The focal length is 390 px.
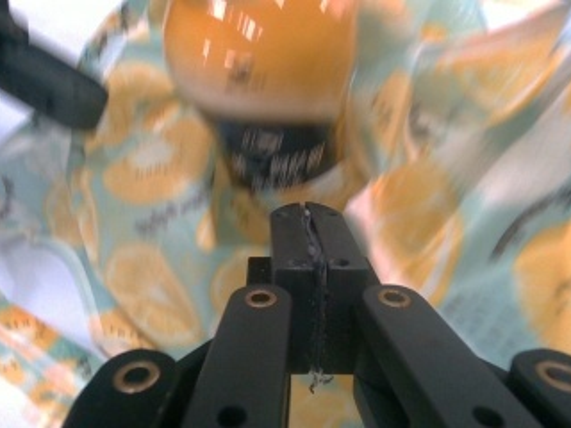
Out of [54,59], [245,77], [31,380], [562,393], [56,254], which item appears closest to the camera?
[562,393]

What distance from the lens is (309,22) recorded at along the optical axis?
112 mm

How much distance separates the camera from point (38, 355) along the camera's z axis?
7.48 inches

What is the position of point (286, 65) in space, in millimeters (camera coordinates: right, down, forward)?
(0, -44, 115)

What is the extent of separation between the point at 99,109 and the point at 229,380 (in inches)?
5.91

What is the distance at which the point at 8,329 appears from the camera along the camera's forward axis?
197 millimetres

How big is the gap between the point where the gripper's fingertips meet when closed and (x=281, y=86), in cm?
4.6

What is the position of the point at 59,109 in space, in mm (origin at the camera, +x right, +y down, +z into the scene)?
(-95, -44, 158)

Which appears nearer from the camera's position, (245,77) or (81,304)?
(245,77)

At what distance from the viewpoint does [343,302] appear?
79 millimetres

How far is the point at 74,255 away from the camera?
215 millimetres

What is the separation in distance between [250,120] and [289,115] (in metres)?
0.013

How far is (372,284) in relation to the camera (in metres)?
0.080

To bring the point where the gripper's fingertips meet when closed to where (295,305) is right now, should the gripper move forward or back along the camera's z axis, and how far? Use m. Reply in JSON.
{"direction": "back", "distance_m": 0.032}

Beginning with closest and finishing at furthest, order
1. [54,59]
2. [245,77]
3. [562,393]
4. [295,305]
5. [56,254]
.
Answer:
[562,393] < [295,305] < [245,77] < [54,59] < [56,254]

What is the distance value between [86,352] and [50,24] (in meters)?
0.328

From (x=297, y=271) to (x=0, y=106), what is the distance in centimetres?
34.2

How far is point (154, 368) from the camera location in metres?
0.056

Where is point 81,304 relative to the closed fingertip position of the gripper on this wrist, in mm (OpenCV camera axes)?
(-114, 42, 91)

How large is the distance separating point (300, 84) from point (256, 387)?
0.093 m

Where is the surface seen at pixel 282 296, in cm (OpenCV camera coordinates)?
(-0.1, 1.5, 7.2)

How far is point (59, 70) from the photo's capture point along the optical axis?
0.512 feet

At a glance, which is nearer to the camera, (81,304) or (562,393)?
(562,393)

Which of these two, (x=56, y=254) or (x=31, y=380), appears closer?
(x=31, y=380)

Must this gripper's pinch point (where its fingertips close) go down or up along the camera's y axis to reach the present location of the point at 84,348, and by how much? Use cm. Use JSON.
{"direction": "down", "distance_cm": 6.2}

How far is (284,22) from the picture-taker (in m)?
0.110
